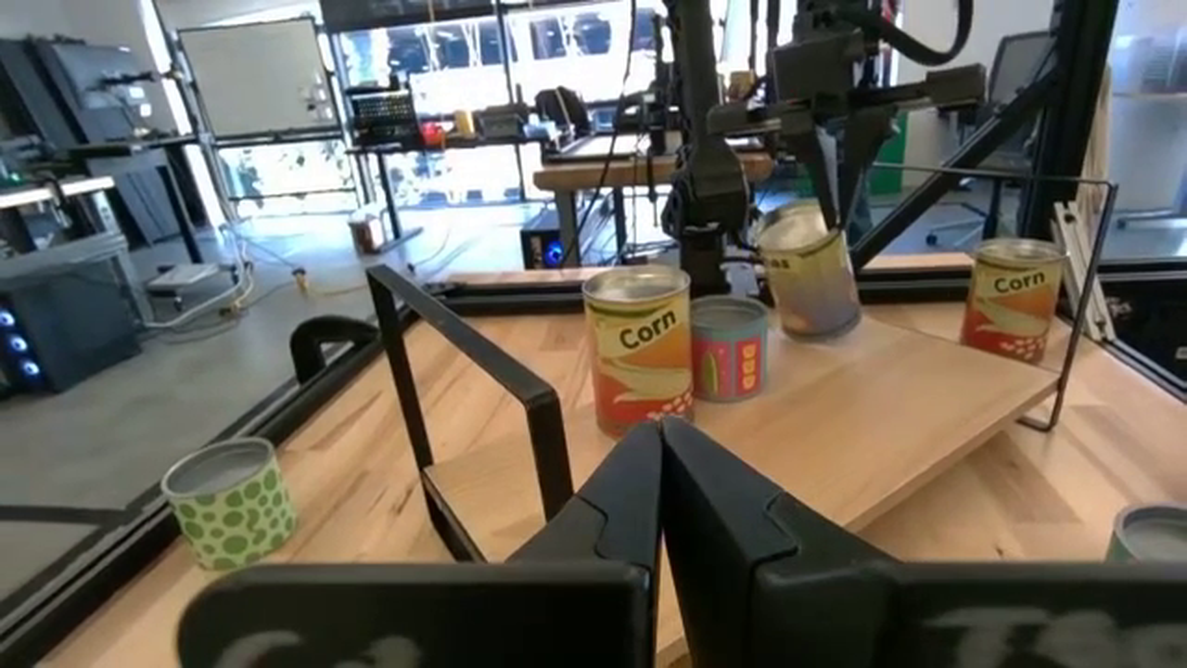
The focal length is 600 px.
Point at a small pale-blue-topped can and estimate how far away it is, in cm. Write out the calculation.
Location: (727, 316)
Edges: (728, 297), (728, 399)
Apparent size = 399 − 297 = 102 px
Actual size ≈ 7.7 cm
Depth = focal length × actual size ÷ apparent size = 600 × 7.7 ÷ 102 = 45.3 cm
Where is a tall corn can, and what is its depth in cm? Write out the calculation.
Location: (637, 295)
Edges: (593, 355), (691, 345)
Apparent size = √((691 − 593)² + (355 − 345)²) = 99 px
Actual size ≈ 6.2 cm
Depth = focal length × actual size ÷ apparent size = 600 × 6.2 ÷ 99 = 37.6 cm
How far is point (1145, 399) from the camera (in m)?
0.455
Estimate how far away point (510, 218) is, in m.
4.159
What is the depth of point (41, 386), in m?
2.616
